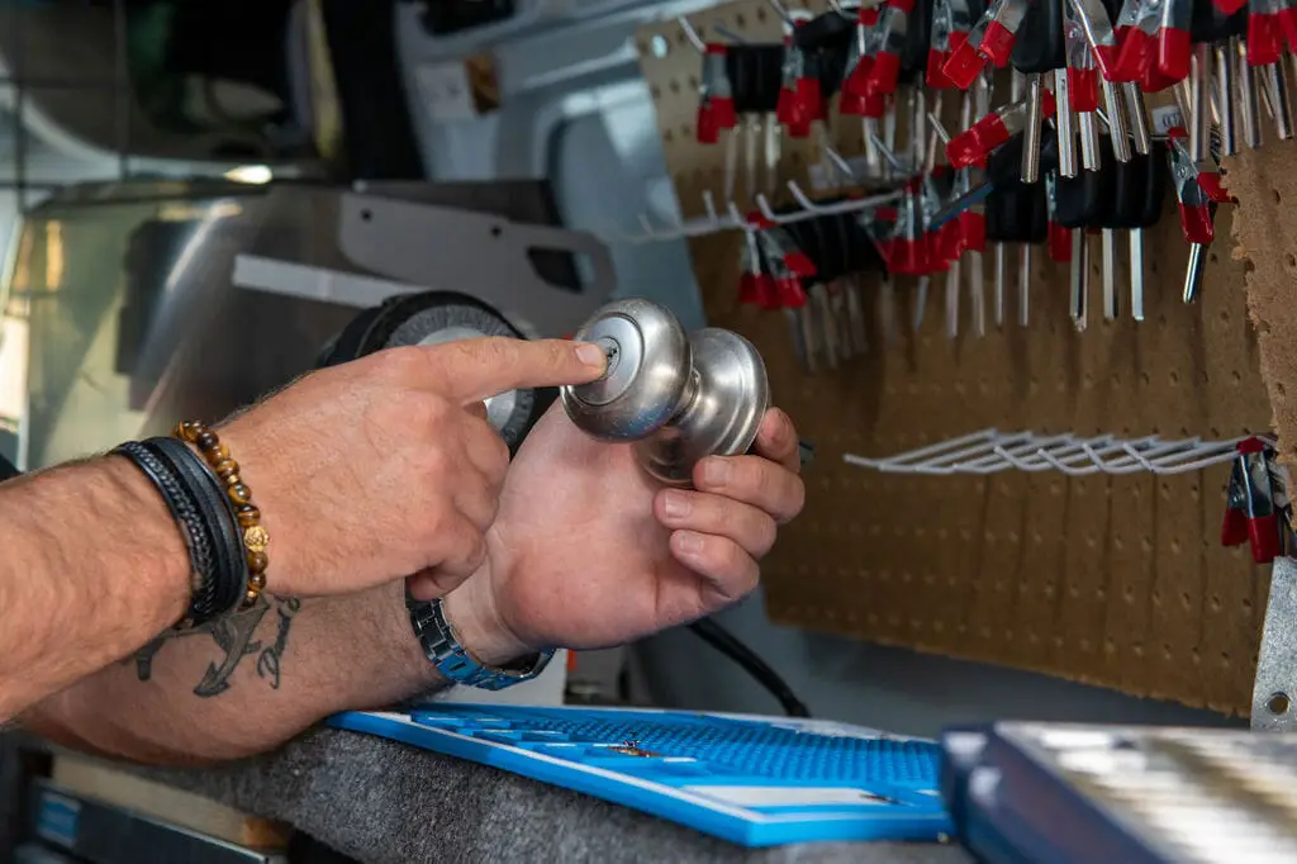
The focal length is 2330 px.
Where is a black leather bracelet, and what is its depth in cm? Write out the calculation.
Location: (212, 520)
Edge pixels: (176, 438), (241, 599)
Size in pixels = √((241 - 176)² + (599 - 438)²) = 174 px
Physical size ≈ 6.5 cm
Distance from the camera = focal length × physical size / size in pixels = 2330 × 6.5 / 174 = 87.0 cm
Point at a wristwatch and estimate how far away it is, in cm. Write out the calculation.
Location: (461, 656)
Edge pixels: (411, 622), (530, 680)
Size in pixels = √((530 - 411)² + (680 - 622)²) = 132 px
Physical size ≈ 6.4 cm
Distance from the camera = focal length × physical size / size in pixels = 2330 × 6.4 / 132 = 113.0 cm
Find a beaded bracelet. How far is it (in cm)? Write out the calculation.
Location: (236, 499)
Edge pixels: (196, 421), (265, 587)
Size in pixels = √((265 - 196)² + (587 - 421)²) = 180 px
Physical size ≈ 6.8 cm
Distance from the camera = focal length × physical size / size in pixels = 2330 × 6.8 / 180 = 88.0 cm
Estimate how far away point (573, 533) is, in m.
1.10
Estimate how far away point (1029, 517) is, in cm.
128.8
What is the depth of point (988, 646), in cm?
133.2
